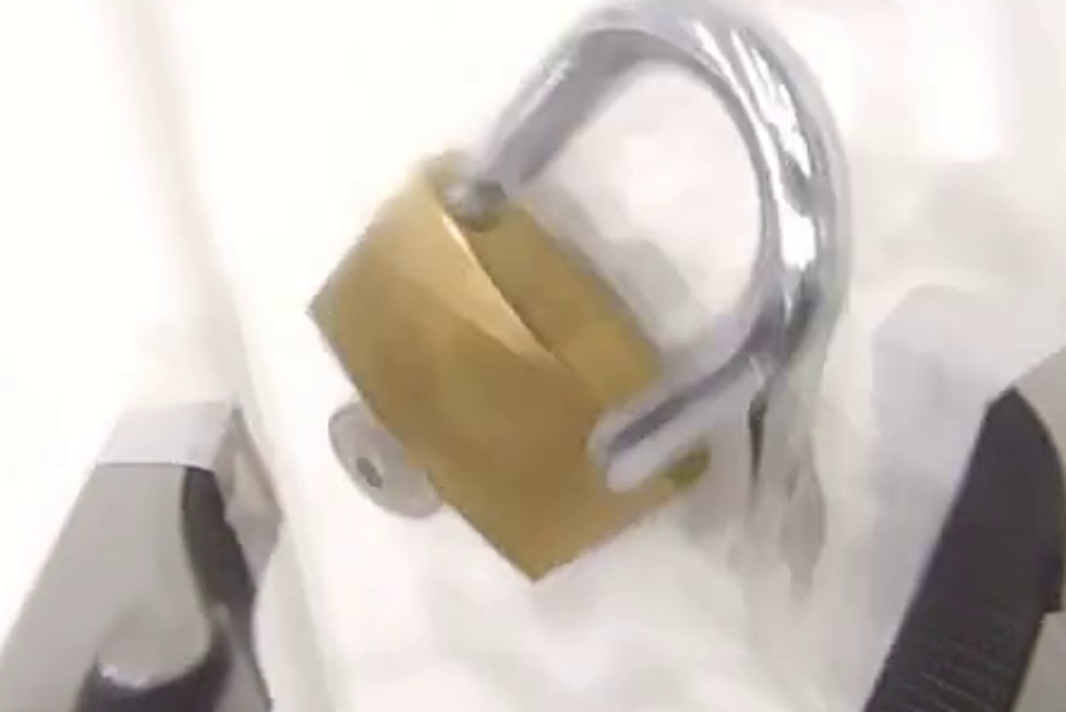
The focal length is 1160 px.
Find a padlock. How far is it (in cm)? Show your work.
Position in the image: (523, 403)
Endpoints: (472, 158), (784, 490)
Span in the image = √((784 − 472)² + (490 − 158)²) = 456 px
Real span ≈ 5.1 cm
Depth = focal length × real span ÷ span in the image = 1160 × 5.1 ÷ 456 = 13.0 cm
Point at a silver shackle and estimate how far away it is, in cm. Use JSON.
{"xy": [758, 360], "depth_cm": 12.1}
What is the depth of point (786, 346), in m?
0.121
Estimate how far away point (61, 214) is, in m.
0.169
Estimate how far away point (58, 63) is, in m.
0.159
